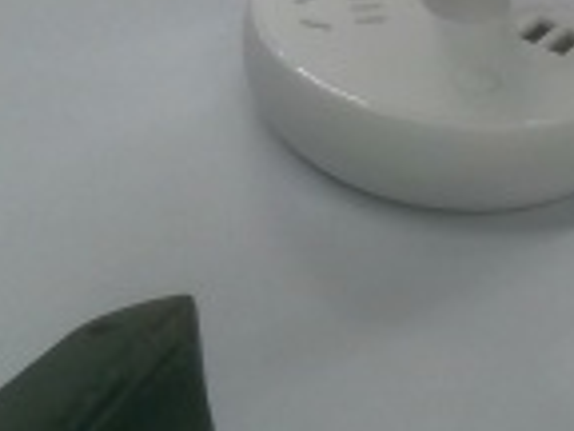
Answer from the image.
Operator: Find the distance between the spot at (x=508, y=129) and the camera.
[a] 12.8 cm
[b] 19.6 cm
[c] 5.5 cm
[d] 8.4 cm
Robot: b
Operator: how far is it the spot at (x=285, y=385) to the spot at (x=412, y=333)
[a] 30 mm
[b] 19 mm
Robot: a
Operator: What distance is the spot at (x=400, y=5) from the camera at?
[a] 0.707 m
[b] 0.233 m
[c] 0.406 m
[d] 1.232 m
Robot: b
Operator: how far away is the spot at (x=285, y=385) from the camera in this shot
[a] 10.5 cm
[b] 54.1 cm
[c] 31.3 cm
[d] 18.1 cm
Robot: d
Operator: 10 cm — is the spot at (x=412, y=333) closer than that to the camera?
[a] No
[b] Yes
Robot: a
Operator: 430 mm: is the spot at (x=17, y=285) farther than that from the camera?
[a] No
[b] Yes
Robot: a
